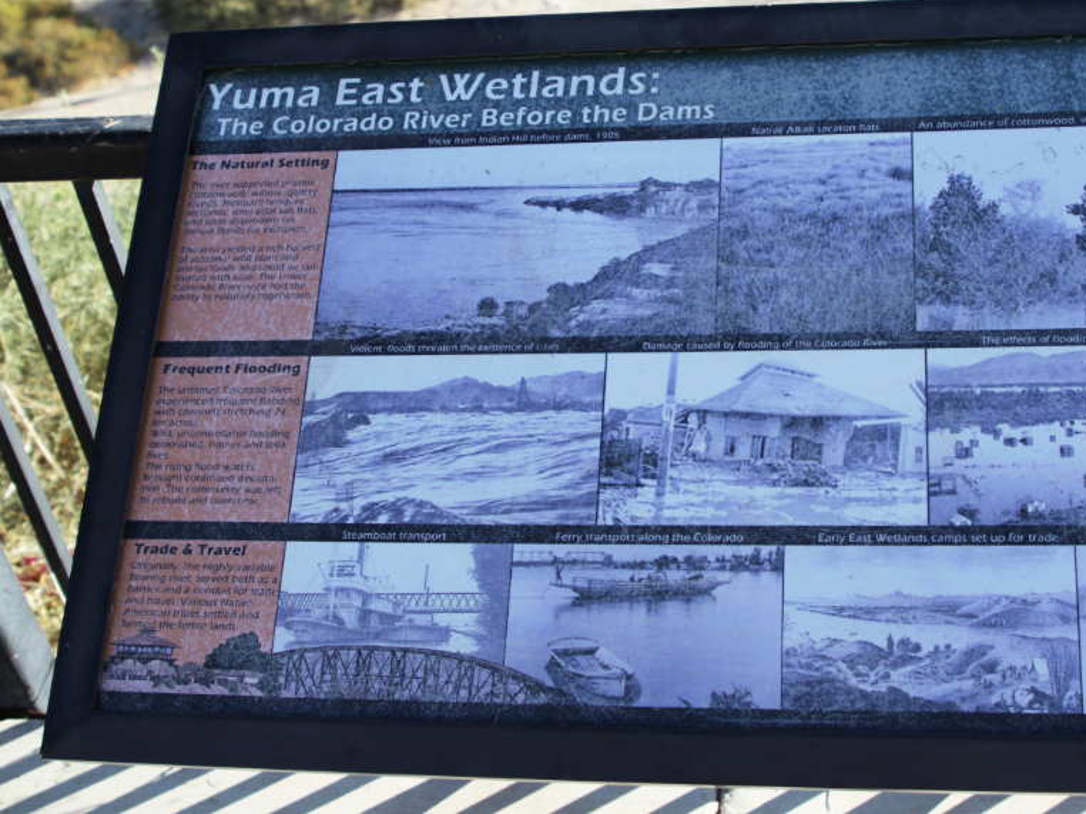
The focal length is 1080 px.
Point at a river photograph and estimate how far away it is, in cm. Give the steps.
Location: (520, 240)
Edges: (327, 251), (714, 231)
Span in pixels = √((714 − 327)² + (251 − 231)²) = 388 px
Real span ≈ 31.0 cm
Distance from the camera = focal length × real span / span in pixels = 1080 × 31.0 / 388 = 86.3 cm
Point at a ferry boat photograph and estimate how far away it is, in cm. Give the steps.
Location: (649, 623)
Edges: (512, 615), (780, 632)
Span in pixels = √((780 − 512)² + (632 − 615)²) = 269 px
Real span ≈ 19.7 cm
Distance from the camera = focal length × real span / span in pixels = 1080 × 19.7 / 269 = 79.1 cm
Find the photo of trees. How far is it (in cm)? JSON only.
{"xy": [1073, 228], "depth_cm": 82.0}
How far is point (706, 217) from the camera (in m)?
0.847
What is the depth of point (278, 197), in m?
0.903
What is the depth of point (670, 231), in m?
0.849
